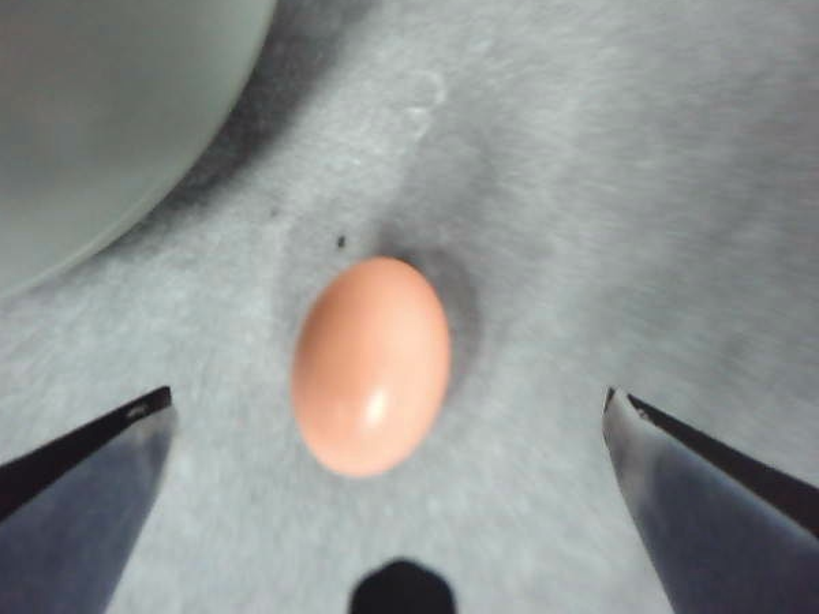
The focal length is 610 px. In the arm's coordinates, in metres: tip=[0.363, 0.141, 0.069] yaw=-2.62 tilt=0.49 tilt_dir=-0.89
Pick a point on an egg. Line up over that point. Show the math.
Egg: at (371, 354)
Where the gripper would land: (399, 396)
Gap right in the image ~ -0.007 m
Gap up in the image ~ 0.011 m
Image right, in the arm's axes = (cos(yaw), sin(yaw)) = (cos(-2.62), sin(-2.62)) = (-0.867, -0.498)
Image up, in the arm's axes = (-sin(yaw), cos(yaw)) = (0.498, -0.867)
Move = gap right * image right + gap up * image up = -0.007 * (-0.867, -0.498) + 0.011 * (0.498, -0.867) = (0.012, -0.006) m
Target = tip + move = (0.363, 0.141) + (0.012, -0.006) = (0.375, 0.135) m
Distance to move = sqrt(0.012**2 + (-0.006)**2) = 0.013 m
Lined up already (within 0.02 m)? 0.013 < 0.02, so yes
